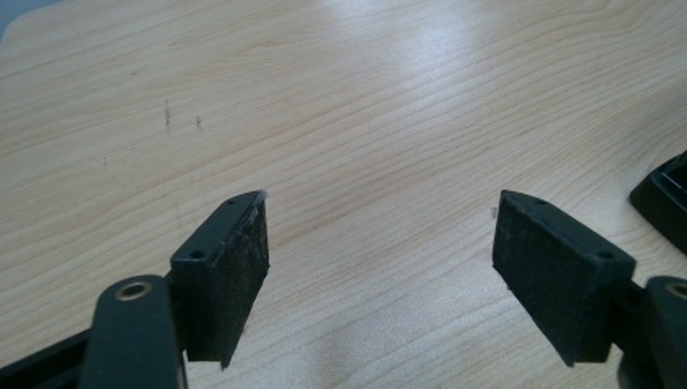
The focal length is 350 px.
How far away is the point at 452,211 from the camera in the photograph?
17.0 cm

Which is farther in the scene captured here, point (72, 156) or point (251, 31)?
point (251, 31)

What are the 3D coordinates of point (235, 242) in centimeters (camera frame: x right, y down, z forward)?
(-2.4, 1.1, 7.8)

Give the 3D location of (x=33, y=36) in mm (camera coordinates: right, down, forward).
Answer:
(-313, -159, 352)

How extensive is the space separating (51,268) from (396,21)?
10.88 inches

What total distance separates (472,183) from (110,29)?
365 mm

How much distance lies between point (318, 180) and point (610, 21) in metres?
0.227

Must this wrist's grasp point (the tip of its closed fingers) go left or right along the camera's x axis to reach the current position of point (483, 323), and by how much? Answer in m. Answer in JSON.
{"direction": "right", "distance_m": 0.046}

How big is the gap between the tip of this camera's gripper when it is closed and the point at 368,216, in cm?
6.2

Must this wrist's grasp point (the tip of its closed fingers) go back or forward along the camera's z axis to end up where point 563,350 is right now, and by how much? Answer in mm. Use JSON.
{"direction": "back", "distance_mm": 37}

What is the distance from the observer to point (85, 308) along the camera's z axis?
0.168 metres

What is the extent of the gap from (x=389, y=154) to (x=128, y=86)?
0.718 feet

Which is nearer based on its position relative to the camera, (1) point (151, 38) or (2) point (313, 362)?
(2) point (313, 362)

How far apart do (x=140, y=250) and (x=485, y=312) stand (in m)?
0.170

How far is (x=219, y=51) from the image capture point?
0.286 meters

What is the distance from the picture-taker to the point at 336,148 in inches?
8.08

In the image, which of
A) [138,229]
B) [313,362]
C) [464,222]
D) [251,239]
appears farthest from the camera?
[138,229]

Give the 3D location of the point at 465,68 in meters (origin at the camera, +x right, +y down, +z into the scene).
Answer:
(0.079, -0.082, 0.229)

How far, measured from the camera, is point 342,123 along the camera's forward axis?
216 mm

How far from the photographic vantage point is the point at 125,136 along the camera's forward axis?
0.239 m

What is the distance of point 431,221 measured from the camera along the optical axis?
0.554ft

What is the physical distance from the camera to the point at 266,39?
11.24 inches

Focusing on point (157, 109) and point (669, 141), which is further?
point (157, 109)

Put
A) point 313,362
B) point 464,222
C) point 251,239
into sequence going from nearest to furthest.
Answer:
point 251,239, point 313,362, point 464,222

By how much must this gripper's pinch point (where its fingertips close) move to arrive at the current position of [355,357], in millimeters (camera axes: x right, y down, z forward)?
(-5, 57, 25)

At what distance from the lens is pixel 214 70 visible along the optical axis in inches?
10.64

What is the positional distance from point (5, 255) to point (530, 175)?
285 mm
